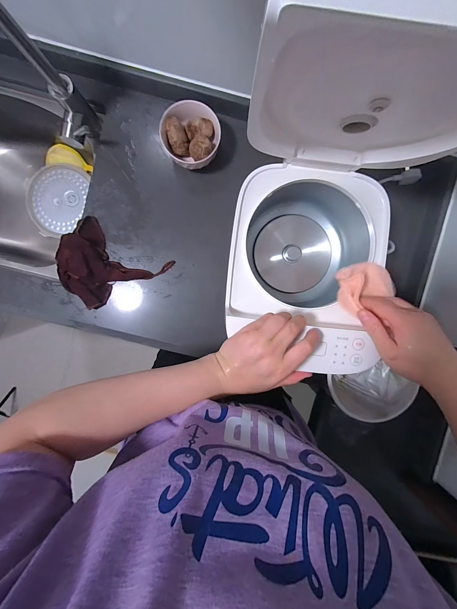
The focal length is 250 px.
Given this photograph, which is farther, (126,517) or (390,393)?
(390,393)

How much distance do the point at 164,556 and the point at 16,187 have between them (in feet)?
3.143

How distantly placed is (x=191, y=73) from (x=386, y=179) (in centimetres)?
63.4

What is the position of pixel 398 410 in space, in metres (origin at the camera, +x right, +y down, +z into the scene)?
(0.330, 0.206, 0.490)

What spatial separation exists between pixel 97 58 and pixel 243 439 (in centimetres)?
70.1

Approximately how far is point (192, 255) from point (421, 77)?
0.436 meters

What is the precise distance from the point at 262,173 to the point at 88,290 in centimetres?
41.3

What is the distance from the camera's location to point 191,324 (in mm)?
582

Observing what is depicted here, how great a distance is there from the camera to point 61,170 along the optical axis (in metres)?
0.703

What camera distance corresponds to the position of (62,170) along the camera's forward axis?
70.3 cm

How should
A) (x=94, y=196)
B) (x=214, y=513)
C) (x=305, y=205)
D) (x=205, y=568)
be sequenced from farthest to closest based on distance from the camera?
(x=94, y=196), (x=305, y=205), (x=214, y=513), (x=205, y=568)

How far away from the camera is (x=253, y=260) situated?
48.8cm

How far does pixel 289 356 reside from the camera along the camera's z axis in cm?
31.2

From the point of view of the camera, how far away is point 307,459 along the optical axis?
0.791 ft

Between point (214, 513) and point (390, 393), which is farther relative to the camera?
point (390, 393)

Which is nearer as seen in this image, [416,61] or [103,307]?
[416,61]

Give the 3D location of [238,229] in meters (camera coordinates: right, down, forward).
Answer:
(0.015, -0.117, 0.388)

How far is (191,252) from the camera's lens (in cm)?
56.0

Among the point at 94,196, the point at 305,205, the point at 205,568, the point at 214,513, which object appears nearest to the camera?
the point at 205,568

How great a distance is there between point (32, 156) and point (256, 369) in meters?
0.960

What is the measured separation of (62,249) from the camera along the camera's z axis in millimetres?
524

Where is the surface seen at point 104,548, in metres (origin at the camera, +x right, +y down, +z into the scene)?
(-0.078, 0.153, 0.160)

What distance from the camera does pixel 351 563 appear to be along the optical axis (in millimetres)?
174
